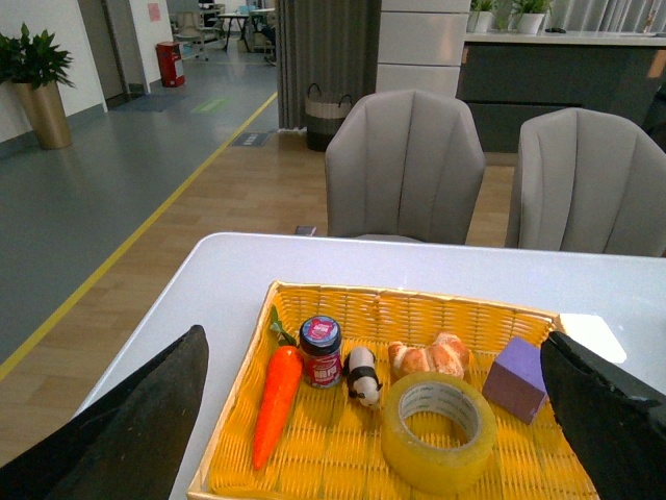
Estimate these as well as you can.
If the image were rotated by two quarter turns, would the tape sit on the right or left?
left
Sliding the tape straight sideways out of the frame, which way is the shorter trip, right or left?
right
